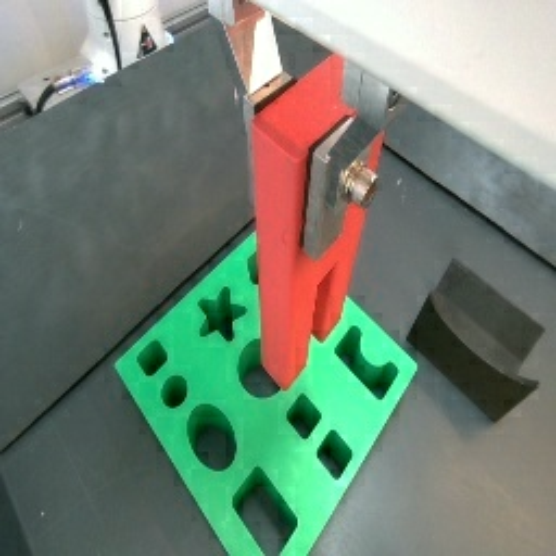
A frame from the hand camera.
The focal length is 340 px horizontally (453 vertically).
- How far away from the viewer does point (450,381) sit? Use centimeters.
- Roughly 41.1 cm.
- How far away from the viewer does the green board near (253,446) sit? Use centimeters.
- Roughly 32.3 cm.
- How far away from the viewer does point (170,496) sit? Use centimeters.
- Roughly 34.7 cm.
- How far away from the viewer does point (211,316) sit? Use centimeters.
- Roughly 41.5 cm.
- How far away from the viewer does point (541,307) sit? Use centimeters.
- Roughly 46.3 cm.
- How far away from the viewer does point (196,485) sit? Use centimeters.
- Roughly 30.6 cm.
